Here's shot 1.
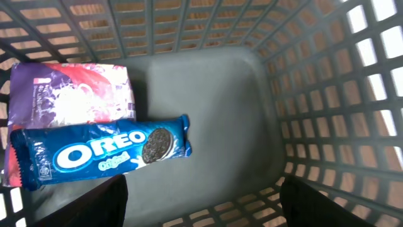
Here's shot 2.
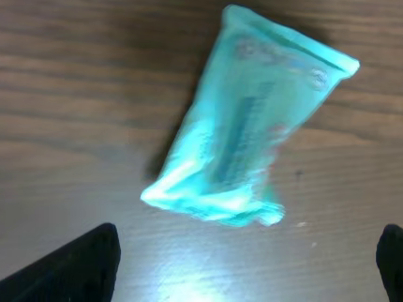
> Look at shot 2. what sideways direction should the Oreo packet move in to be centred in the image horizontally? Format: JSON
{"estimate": "left"}
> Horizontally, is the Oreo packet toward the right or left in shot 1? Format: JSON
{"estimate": "left"}
